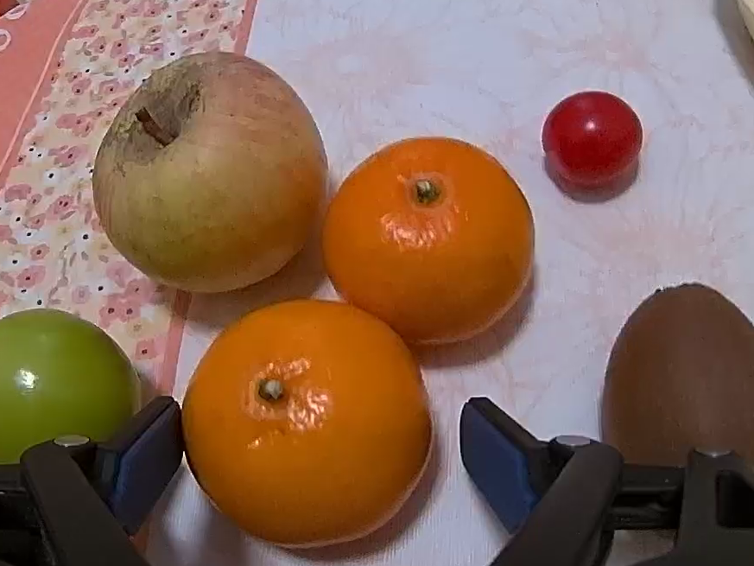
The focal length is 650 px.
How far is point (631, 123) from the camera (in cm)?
18.8
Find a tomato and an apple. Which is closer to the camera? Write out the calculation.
Tomato: at (592, 132), depth ≈ 18.8 cm
Apple: at (208, 183), depth ≈ 16.8 cm
Comparison: 16.8 < 18.8
Answer: apple
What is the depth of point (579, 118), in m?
0.191
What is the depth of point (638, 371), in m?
0.142
